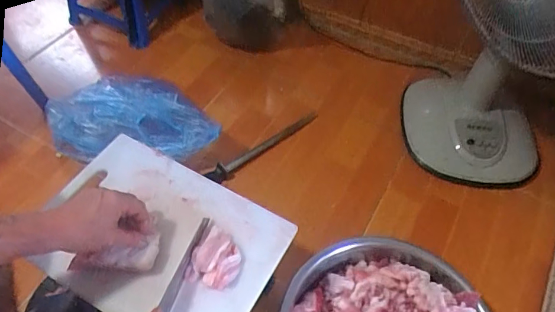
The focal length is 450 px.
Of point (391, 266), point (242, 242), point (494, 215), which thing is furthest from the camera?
point (494, 215)

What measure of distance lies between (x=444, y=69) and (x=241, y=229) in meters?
0.96

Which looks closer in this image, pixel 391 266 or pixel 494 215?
pixel 391 266

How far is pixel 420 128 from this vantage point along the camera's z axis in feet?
3.86

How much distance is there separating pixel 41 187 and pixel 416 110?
93.5 cm

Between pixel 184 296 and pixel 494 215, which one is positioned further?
pixel 494 215

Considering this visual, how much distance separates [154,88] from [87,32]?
0.43 meters

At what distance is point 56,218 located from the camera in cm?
51.5

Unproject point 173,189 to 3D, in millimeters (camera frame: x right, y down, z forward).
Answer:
(-162, 53, 698)

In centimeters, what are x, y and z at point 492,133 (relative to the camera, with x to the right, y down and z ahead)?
(51.7, -5.5, 108.1)

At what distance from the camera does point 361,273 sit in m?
0.84

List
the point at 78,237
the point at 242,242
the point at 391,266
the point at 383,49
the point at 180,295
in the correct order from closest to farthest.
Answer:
the point at 78,237, the point at 180,295, the point at 242,242, the point at 391,266, the point at 383,49

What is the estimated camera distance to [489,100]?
3.687ft

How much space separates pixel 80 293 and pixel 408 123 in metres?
0.90

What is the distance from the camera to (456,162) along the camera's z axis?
42.17 inches

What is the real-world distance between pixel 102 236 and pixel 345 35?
968 mm

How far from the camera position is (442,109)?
1.15 metres

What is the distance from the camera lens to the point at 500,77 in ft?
3.38

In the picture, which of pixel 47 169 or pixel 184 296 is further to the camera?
pixel 47 169

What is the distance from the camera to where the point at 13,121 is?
1.08 m

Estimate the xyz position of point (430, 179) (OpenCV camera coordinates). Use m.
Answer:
(0.366, 0.057, 1.077)

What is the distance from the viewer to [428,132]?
1166 millimetres

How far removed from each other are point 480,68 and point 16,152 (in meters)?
1.09
